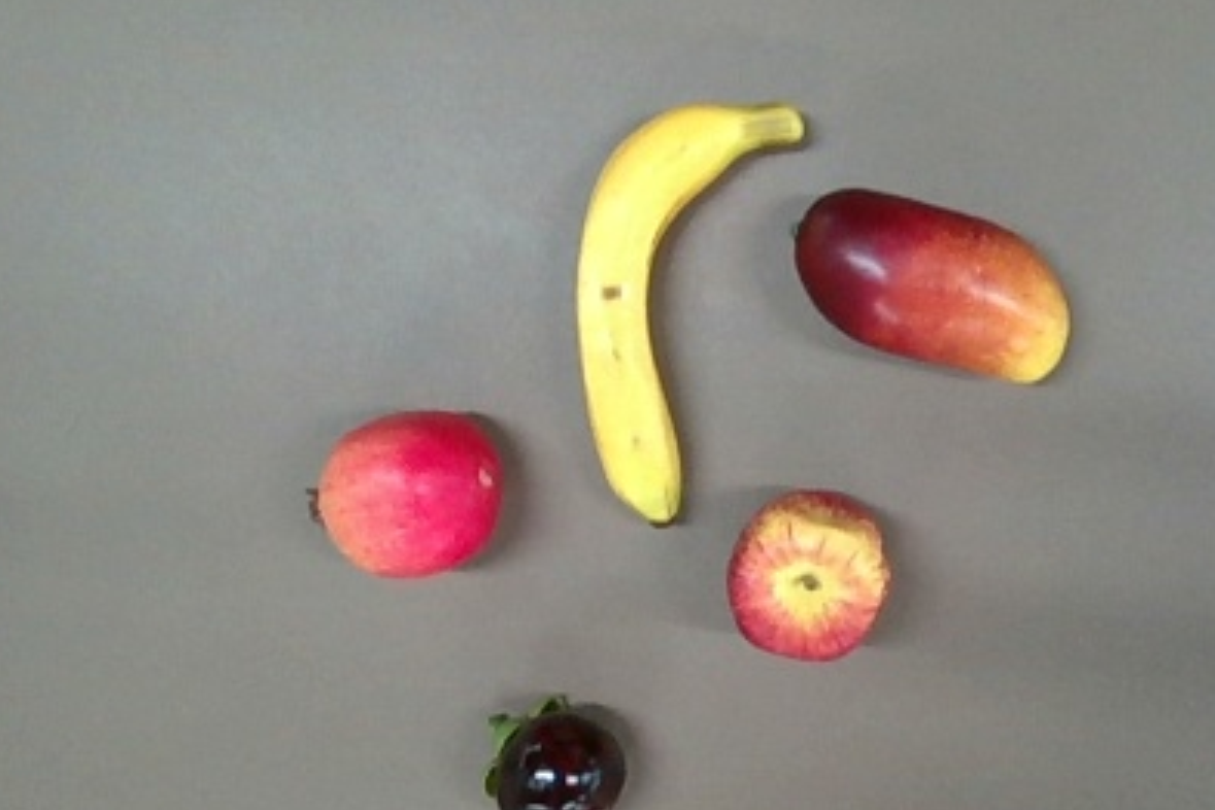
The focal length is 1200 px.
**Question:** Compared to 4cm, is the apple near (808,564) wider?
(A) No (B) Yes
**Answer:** (B) Yes

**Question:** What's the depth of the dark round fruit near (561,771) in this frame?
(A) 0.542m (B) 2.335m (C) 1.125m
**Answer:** (A) 0.542m

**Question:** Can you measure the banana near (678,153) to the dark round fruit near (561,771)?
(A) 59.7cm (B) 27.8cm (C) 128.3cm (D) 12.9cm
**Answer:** (B) 27.8cm

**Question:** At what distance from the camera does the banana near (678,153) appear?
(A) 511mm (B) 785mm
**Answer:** (A) 511mm

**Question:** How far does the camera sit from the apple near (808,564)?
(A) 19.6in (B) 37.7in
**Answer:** (A) 19.6in

